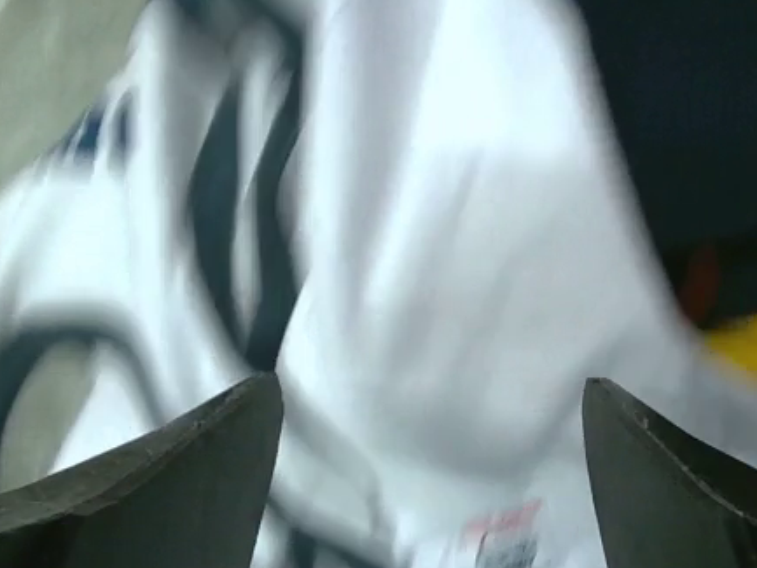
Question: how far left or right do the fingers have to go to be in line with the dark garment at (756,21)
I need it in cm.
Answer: 9.8 cm to the right.

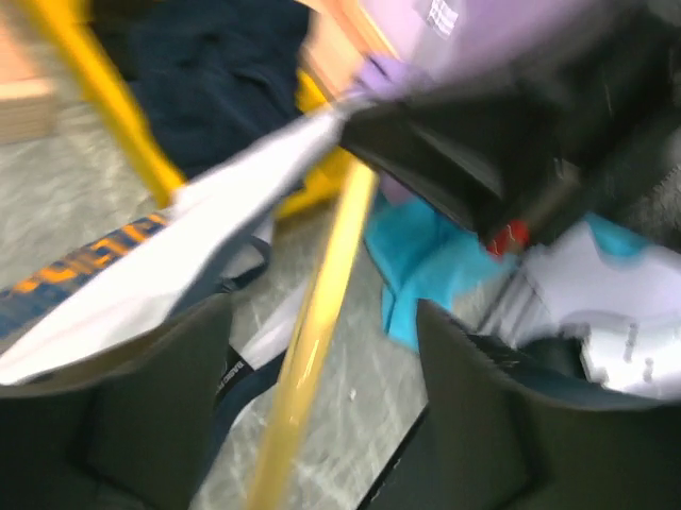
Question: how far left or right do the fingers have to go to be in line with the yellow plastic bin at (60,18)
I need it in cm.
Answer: 22.5 cm to the left.

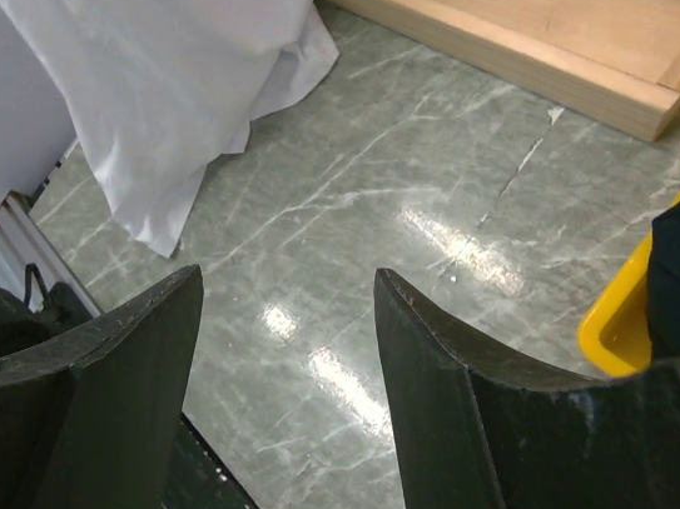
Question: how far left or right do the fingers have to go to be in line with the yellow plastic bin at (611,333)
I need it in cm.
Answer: 20.1 cm to the right.

